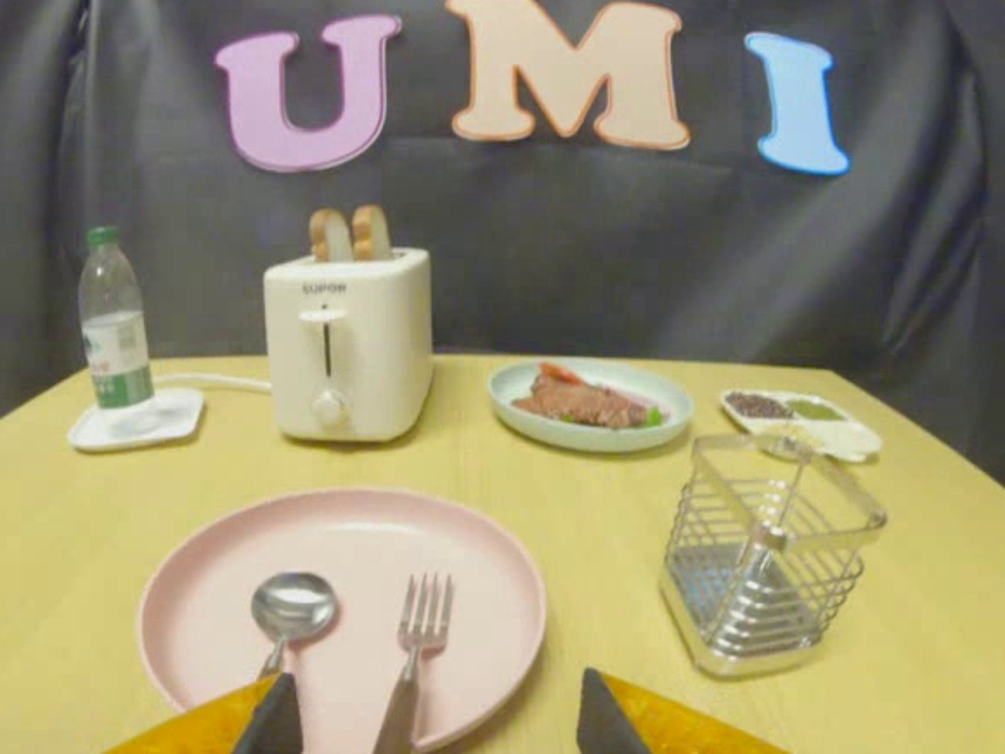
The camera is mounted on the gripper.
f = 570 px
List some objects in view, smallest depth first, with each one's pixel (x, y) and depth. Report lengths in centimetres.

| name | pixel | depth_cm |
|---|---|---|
| spoon | [288, 607] | 28.4 |
| plastic bottle | [110, 299] | 44.8 |
| white toaster | [350, 352] | 45.0 |
| white divided dish | [846, 439] | 47.6 |
| cooked meat | [551, 396] | 52.7 |
| white divided dish | [172, 415] | 55.7 |
| light blue plate | [512, 382] | 60.9 |
| colorful letter | [262, 132] | 72.0 |

